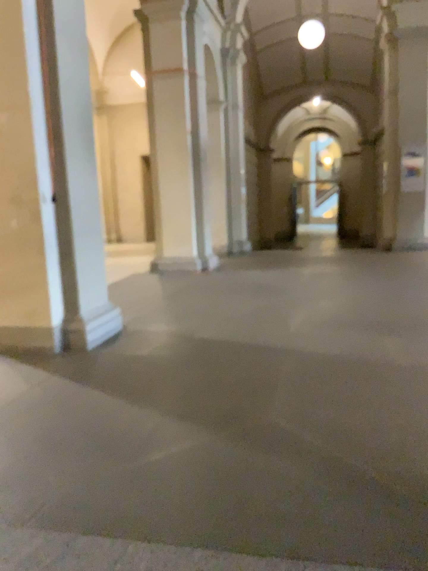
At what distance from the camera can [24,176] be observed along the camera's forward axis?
3.77 m

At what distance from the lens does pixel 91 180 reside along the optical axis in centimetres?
414

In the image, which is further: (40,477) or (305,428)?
(305,428)

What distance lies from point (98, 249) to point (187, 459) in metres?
2.44

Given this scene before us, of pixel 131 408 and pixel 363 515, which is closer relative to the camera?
pixel 363 515

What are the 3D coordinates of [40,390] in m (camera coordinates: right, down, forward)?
(-1.11, 0.71, 3.11)

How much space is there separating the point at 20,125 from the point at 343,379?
9.88 feet

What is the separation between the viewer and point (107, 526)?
1.76 meters

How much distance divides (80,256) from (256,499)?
107 inches

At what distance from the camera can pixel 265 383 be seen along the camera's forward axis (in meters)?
3.05

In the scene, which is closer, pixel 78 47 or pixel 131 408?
pixel 131 408

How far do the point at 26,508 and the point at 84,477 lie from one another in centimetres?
26

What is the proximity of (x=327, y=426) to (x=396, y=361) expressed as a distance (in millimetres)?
1156

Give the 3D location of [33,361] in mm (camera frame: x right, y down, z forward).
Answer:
(-1374, 628, 3705)

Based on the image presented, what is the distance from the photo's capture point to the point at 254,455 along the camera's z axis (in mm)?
2203

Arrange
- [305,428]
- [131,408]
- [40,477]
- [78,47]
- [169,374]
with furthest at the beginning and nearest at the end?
[78,47], [169,374], [131,408], [305,428], [40,477]

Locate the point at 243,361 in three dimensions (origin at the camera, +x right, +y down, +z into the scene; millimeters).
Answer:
(215, 590, 3479)

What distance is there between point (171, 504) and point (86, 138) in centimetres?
313

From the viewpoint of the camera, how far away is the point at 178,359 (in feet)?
11.8

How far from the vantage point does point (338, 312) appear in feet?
15.6

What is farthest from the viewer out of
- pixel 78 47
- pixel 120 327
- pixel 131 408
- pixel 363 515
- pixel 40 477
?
pixel 120 327

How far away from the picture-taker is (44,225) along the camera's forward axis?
12.4 feet

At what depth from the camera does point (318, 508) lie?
180 cm
